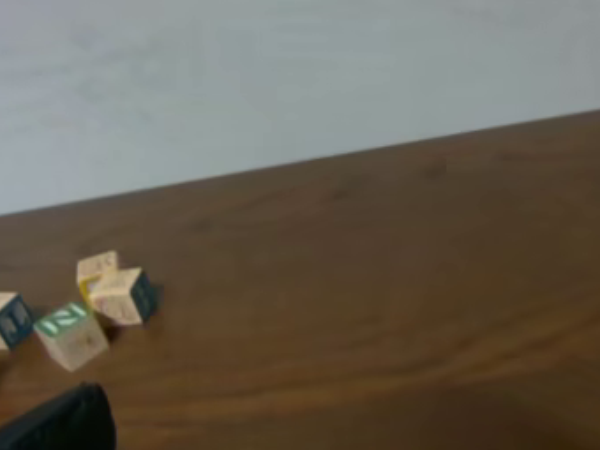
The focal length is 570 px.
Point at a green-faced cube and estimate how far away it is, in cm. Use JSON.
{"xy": [69, 332], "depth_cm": 37.0}
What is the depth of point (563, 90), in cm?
61.3
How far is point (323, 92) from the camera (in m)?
0.58
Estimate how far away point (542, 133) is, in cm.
59.5
